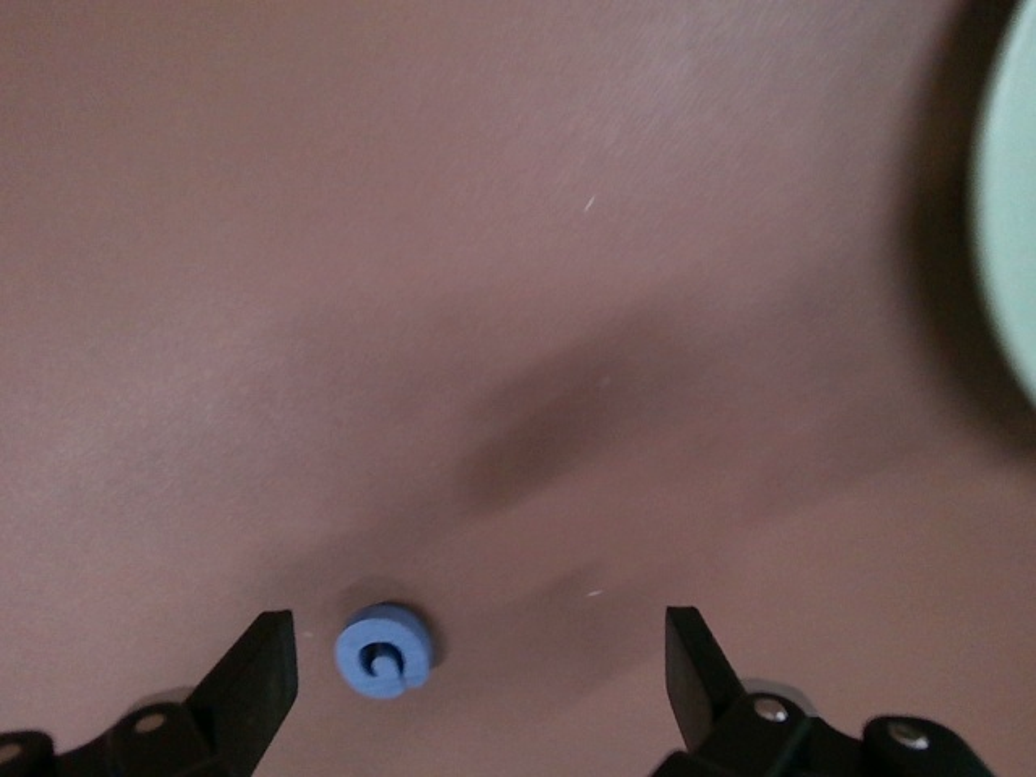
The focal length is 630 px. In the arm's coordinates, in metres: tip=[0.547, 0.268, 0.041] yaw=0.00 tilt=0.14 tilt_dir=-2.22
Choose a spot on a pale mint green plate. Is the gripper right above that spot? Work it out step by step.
Pale mint green plate: at (1006, 162)
Going straight down, the gripper lands at: (499, 542)
Error right in the picture ≈ 0.126 m
Error up in the picture ≈ 0.113 m
Picture right, in the arm's axes = (cos(yaw), sin(yaw)) = (cos(0.00), sin(0.00)) = (1.000, 0.000)
Picture up, in the arm's axes = (-sin(yaw), cos(yaw)) = (0.000, 1.000)
Move = error right × picture right + error up × picture up = 0.126 × (1.000, 0.000) + 0.113 × (0.000, 1.000) = (0.126, 0.113) m
New position = tip + move = (0.547, 0.268) + (0.126, 0.113) = (0.673, 0.381) m
Distance to move = √(0.126² + 0.113²) = 0.169 m
Lined up (within 0.02 m)? 0.169 ≥ 0.02, so no
